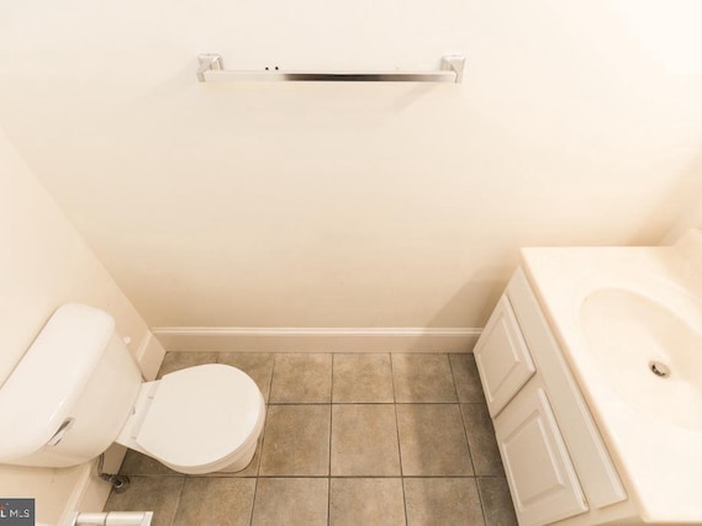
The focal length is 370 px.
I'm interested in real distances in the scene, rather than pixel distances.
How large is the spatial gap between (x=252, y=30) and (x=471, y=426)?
162cm

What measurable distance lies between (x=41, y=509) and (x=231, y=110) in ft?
4.29

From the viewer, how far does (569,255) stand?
3.81 ft

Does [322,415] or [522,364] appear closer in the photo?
[522,364]

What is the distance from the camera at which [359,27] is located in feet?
2.64

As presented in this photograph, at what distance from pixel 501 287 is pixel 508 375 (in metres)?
0.36

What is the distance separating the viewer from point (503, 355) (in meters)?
1.32

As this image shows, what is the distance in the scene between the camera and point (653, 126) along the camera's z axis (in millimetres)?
980

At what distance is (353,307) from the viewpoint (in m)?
1.59

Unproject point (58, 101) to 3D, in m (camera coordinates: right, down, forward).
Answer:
(-0.73, -0.40, 0.91)

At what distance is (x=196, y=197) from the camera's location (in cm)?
114

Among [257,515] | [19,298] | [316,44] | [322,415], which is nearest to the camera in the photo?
[316,44]

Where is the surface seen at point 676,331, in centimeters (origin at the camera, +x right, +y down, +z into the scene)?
(89, 19, 103)

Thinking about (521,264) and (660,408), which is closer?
(660,408)

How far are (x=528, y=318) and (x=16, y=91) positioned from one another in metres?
1.50

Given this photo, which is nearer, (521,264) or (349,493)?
(521,264)

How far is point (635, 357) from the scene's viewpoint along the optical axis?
105cm

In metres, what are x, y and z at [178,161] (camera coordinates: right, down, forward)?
(-0.49, -0.29, 1.04)

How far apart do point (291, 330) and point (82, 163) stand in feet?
3.36

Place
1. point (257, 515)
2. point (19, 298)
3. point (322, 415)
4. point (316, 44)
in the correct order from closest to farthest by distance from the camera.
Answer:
point (316, 44) < point (19, 298) < point (257, 515) < point (322, 415)

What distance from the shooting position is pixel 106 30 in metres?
0.79

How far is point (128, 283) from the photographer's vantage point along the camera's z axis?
145cm

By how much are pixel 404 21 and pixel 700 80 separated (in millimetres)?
729
